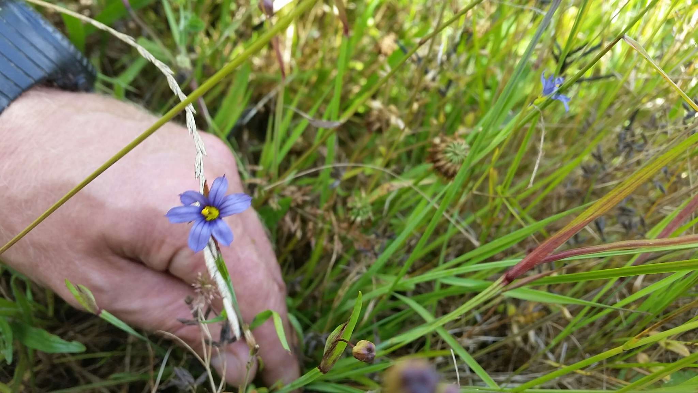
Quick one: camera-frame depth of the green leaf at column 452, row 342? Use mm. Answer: 229 millimeters
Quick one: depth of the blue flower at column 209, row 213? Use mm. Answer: 190 millimeters
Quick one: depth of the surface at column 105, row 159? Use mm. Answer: 233 millimeters
